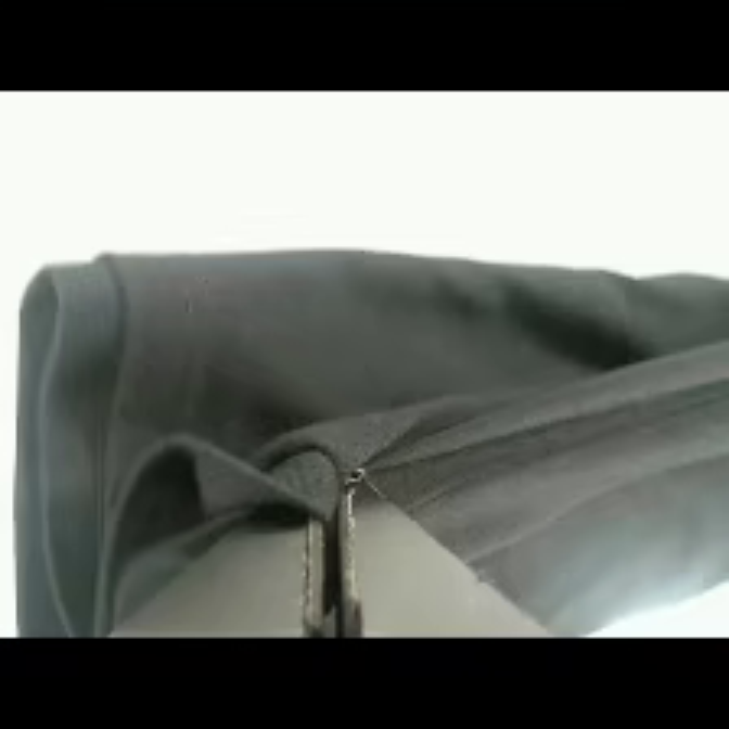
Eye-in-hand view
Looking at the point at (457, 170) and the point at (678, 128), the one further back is the point at (678, 128).
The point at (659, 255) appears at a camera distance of 29.6 centimetres.
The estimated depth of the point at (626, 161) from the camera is 27.3 centimetres.
